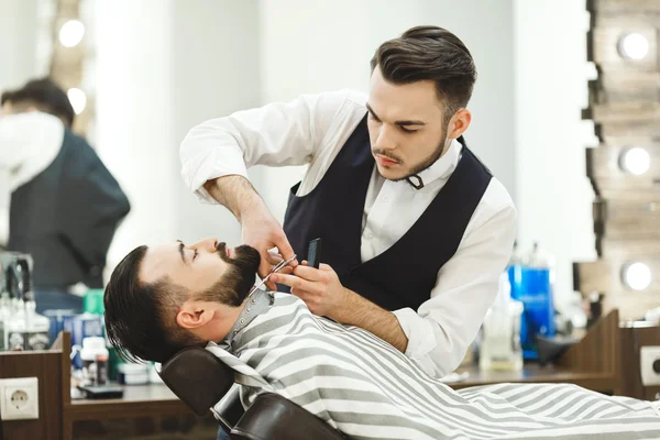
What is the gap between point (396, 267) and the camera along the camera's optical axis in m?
2.11

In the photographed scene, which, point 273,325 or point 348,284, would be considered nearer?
point 273,325

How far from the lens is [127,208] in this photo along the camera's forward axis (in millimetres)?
2906

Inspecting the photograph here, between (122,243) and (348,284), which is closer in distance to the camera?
(348,284)

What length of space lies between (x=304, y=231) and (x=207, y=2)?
1.21 meters

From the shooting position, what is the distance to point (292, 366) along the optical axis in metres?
1.68

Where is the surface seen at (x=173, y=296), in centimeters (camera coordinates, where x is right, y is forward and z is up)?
(-32, 178, -16)

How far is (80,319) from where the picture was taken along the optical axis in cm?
266

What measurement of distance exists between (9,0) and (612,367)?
2273mm

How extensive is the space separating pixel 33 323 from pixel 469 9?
79.1 inches

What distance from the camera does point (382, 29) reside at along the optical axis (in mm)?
3246

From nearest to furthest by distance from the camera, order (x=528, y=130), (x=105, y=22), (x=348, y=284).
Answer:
(x=348, y=284)
(x=105, y=22)
(x=528, y=130)

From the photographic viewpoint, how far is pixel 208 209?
2.95 meters

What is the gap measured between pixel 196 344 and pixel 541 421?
0.74 metres

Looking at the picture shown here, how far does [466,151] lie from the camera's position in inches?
87.1

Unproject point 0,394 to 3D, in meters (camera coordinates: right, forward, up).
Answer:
(-0.84, 2.21, -0.45)

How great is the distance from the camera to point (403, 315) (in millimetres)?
2008

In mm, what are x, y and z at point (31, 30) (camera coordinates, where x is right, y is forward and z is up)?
(-968, 2791, 615)

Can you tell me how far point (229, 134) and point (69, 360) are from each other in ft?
2.41

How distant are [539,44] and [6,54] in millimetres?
1989

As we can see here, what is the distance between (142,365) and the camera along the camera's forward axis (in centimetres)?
262

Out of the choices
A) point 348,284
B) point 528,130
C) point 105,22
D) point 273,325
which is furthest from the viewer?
point 528,130

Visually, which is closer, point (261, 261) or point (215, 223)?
point (261, 261)
